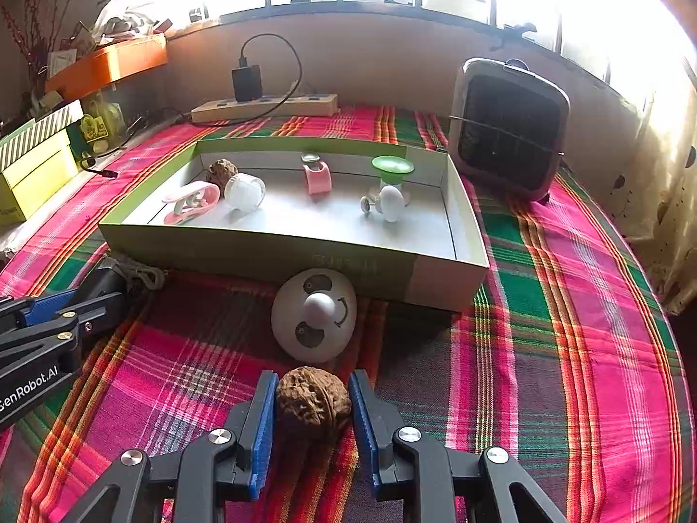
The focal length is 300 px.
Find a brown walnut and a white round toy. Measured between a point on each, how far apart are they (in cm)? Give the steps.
Brown walnut: pixel (313, 407), depth: about 10.3 cm
White round toy: pixel (316, 307), depth: about 12.8 cm
Difference across the image: about 3.6 cm
Depth difference = 12.8 - 10.3 = 2.5 cm
Total distance = sqrt(difference across the image^2 + depth difference^2) = sqrt(3.6^2 + 2.5^2) = 4.4 cm
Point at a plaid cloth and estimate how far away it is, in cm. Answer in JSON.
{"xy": [556, 385], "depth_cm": 11.7}
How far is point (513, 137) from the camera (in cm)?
19.1
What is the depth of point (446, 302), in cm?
14.7
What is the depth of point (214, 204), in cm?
22.4
